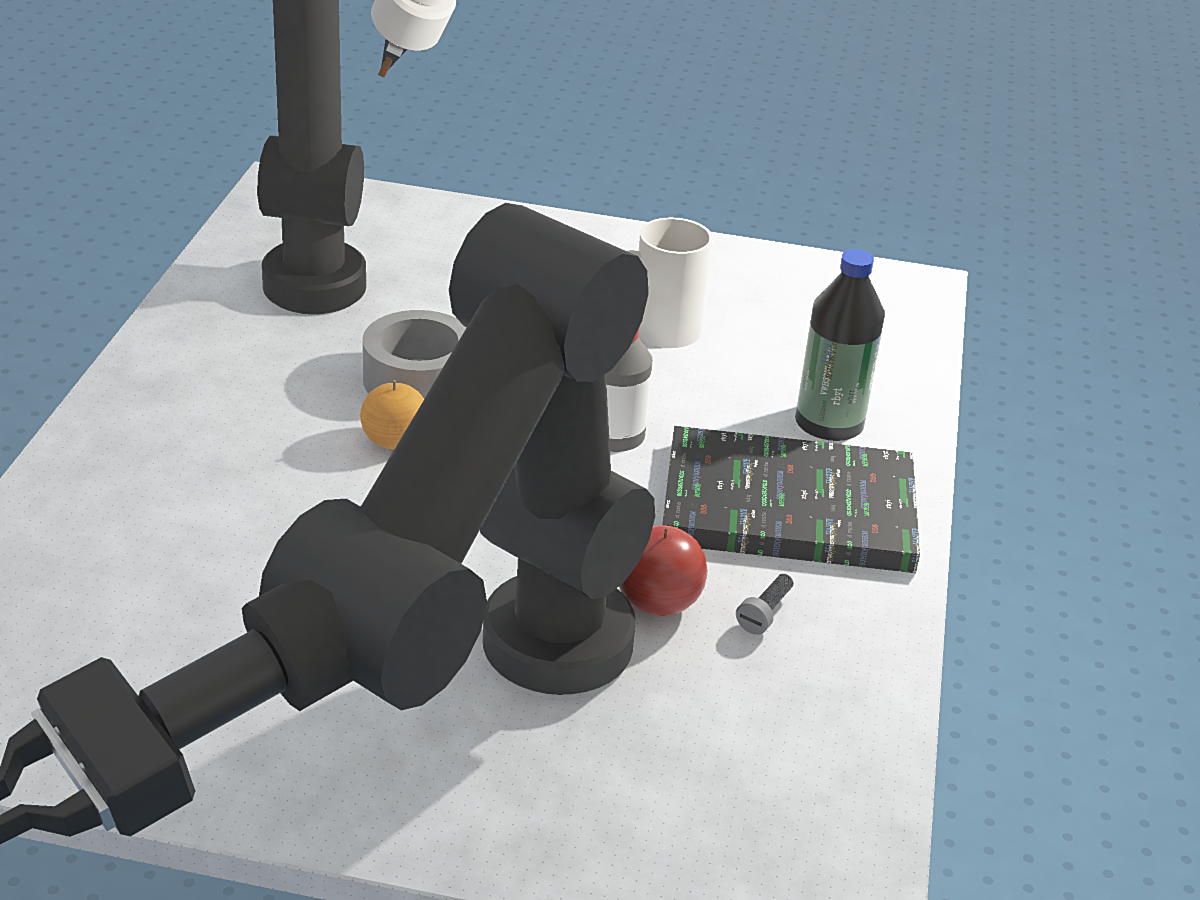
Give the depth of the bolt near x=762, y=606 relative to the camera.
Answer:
~1.49m.
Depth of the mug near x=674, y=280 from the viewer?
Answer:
~1.81m.
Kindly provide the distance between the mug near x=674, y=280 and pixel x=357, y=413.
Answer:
~0.35m.
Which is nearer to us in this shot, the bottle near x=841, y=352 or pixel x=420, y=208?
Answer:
The bottle near x=841, y=352.
